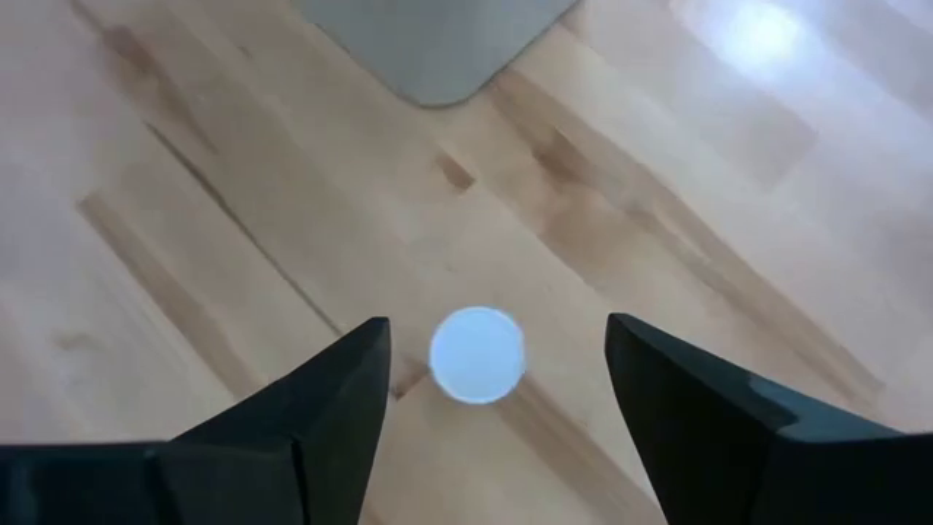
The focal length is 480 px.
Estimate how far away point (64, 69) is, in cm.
22.9
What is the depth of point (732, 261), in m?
0.199
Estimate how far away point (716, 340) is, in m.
0.190
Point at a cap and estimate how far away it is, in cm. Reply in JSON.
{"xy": [477, 355], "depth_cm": 12.9}
